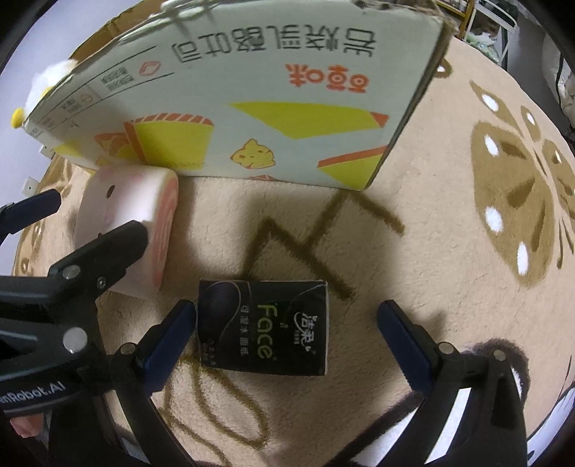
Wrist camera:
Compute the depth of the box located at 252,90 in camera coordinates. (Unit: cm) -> Looks like 6.1 cm.
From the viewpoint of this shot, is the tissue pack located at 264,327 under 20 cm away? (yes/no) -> Yes
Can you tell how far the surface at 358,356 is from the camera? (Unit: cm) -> That's 10.6 cm.
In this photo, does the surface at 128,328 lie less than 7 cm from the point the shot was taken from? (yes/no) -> No
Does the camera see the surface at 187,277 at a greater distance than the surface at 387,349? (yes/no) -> Yes
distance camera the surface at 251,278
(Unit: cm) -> The surface at 251,278 sits about 12.2 cm away.
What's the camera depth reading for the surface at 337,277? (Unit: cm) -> The depth is 11.8 cm.
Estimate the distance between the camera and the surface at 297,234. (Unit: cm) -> Maybe 12.6 cm.
